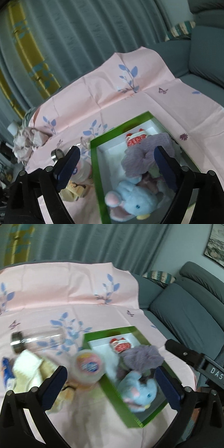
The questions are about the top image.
measured depth of the round pink-lidded tub at <82, 170>: 199 millimetres
the green box at <95, 165> range from camera: 248 millimetres
the blue plush elephant at <134, 203> depth (from camera): 134 millimetres
the green box at <95, 165> to the purple scrunchie at <144, 153> dist: 135 millimetres
